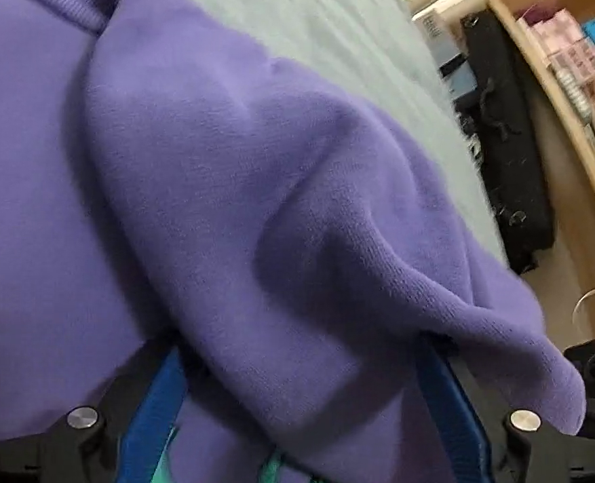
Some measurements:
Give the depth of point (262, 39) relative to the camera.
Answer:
I'd estimate 28.7 centimeters.
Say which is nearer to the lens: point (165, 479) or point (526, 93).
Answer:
The closer one is point (165, 479).
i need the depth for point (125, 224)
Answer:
Its depth is about 11.6 centimeters.
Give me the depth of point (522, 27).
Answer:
About 100.4 centimeters.
